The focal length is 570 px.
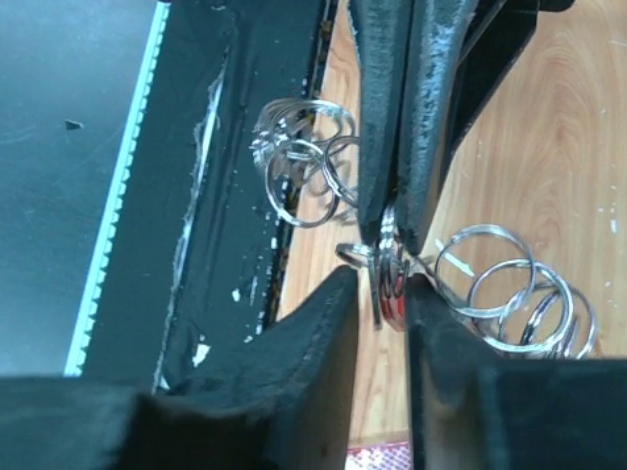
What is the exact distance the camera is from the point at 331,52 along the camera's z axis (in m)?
0.415

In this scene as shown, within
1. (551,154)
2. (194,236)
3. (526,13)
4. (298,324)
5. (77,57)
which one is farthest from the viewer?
(77,57)

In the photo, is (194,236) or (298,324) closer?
(298,324)

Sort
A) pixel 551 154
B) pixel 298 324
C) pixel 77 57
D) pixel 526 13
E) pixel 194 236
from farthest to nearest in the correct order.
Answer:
1. pixel 77 57
2. pixel 194 236
3. pixel 551 154
4. pixel 526 13
5. pixel 298 324

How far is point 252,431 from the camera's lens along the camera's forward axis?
6.5 cm

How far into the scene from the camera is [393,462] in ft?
1.086

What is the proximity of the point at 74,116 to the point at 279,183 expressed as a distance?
0.170 m

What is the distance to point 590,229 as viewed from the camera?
346 millimetres

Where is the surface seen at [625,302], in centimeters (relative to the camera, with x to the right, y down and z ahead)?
(19.7, 4.3, 33.3)

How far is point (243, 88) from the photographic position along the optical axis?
1.390ft

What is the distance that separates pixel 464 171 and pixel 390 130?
28.5 centimetres

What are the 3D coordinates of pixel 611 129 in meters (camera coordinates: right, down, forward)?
(0.202, -0.071, 0.354)

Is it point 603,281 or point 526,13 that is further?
point 603,281

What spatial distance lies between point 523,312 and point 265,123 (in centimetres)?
22.1

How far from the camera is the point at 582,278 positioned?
34.2cm

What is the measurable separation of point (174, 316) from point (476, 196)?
0.219 meters

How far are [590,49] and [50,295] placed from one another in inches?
16.40

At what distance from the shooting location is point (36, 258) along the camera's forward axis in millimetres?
435

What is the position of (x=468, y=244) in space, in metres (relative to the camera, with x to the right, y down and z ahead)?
(0.103, 0.006, 0.364)

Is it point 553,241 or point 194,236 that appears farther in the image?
point 194,236

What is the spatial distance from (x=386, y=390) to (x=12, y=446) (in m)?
0.341

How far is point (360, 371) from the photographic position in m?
0.365

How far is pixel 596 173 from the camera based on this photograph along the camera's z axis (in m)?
0.352
